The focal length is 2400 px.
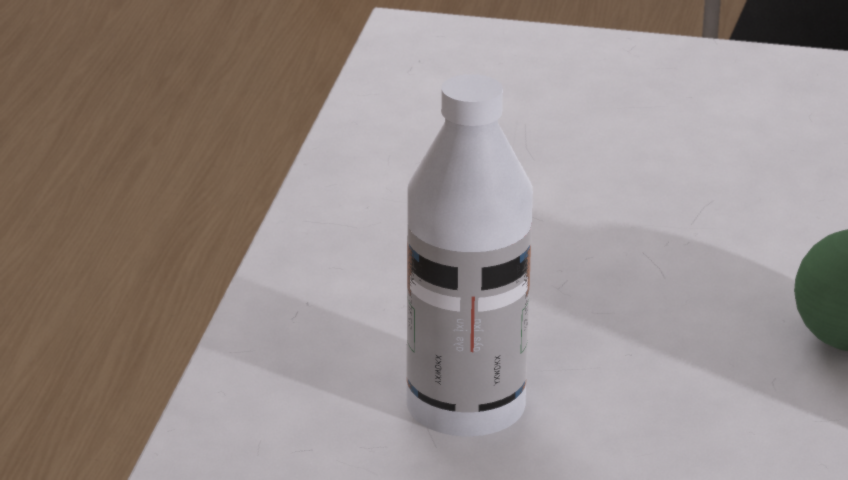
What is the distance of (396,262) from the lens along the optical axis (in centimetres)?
138.9

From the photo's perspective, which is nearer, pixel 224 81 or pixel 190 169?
pixel 190 169

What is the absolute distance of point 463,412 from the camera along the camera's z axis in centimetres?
123.1

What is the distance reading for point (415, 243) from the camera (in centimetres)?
119.9

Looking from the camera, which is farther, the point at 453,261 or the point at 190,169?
the point at 190,169

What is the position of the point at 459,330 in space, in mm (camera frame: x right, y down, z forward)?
(18, 45, 1206)

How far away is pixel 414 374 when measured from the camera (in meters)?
1.238

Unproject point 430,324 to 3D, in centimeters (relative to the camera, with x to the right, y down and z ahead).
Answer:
(0.3, 4.3, 121.2)

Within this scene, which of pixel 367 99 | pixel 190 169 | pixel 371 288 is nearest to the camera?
pixel 371 288

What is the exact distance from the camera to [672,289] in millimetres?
1365

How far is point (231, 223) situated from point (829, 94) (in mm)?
1502

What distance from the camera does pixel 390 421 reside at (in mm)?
1250

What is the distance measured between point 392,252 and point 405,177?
91 mm

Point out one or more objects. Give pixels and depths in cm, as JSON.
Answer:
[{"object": "bottle", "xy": [468, 269], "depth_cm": 118.8}]

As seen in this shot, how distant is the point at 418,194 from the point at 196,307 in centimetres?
165.8

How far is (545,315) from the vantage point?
4.398ft

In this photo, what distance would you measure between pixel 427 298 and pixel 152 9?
2.390 metres

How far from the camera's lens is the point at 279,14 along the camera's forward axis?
11.553 feet
